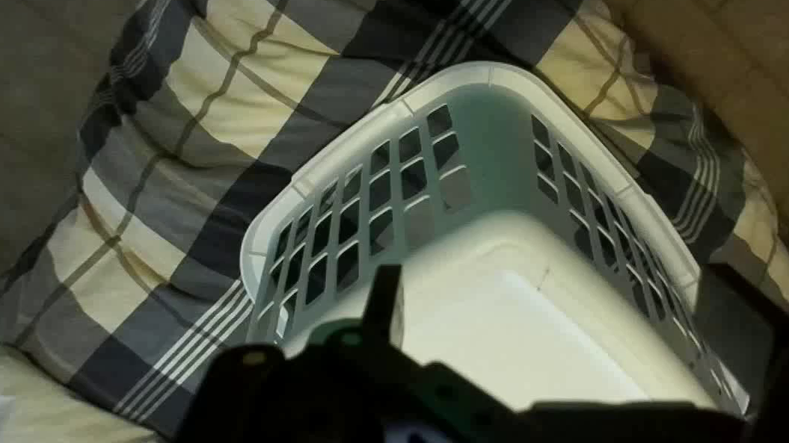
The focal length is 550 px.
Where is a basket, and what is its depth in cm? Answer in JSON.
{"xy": [471, 188], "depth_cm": 38.7}
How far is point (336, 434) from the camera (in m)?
0.115
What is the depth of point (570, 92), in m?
0.585
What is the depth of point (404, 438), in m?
0.093
